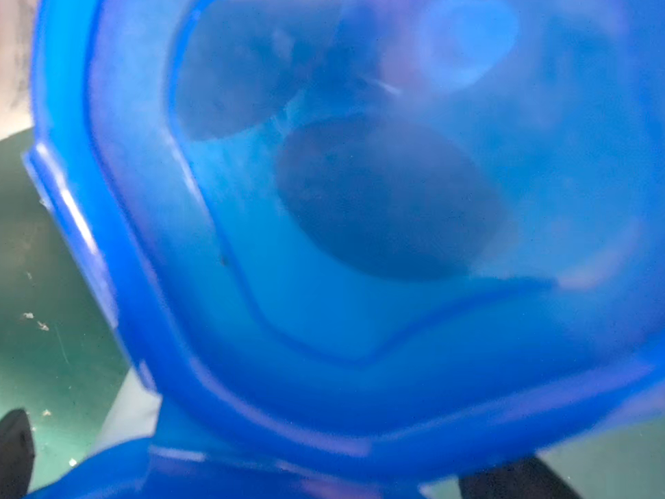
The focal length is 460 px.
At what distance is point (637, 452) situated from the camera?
267 mm

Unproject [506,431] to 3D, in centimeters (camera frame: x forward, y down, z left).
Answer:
(7.2, 2.2, -2.2)

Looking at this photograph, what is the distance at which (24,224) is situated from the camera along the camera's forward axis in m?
0.198

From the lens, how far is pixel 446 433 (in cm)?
7.2

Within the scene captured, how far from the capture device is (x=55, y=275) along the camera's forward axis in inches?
8.22

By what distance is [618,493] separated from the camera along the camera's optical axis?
27.5cm

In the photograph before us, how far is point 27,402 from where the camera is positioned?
233 mm

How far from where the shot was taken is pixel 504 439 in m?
0.072

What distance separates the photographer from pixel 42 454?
246 mm

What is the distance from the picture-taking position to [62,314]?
0.217 meters
